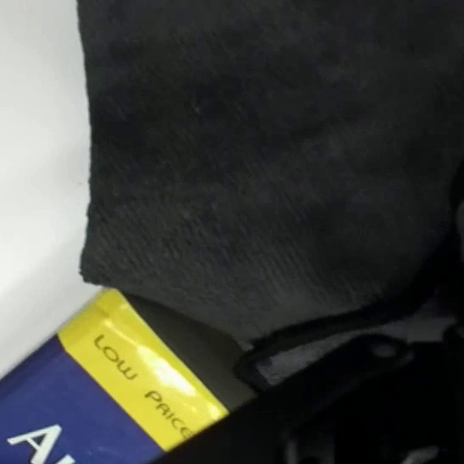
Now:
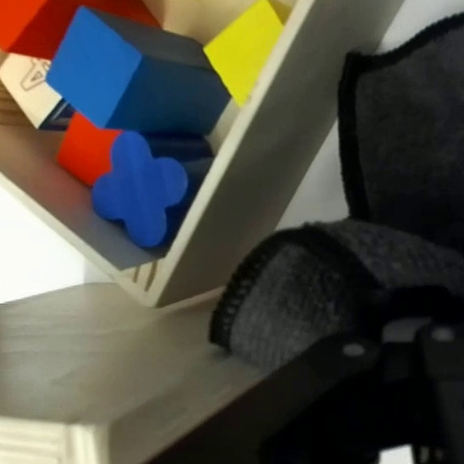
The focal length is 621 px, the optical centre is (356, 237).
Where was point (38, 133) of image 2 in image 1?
out of view
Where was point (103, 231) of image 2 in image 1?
out of view
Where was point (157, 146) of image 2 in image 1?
out of view
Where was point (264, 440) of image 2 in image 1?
on the gripper
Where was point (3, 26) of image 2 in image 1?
out of view
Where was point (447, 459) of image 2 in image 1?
on the gripper
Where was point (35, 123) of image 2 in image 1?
out of view
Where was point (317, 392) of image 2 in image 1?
on the gripper
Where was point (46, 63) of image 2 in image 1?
out of view
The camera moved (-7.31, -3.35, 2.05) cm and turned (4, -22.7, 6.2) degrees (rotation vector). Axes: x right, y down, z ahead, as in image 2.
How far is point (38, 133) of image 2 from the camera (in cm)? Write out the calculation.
In image 1: out of view, so can't triangulate
Depth by eye: about 26.4 cm
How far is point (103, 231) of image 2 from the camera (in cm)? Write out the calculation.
In image 1: out of view, so can't triangulate
Depth by eye: about 23.0 cm
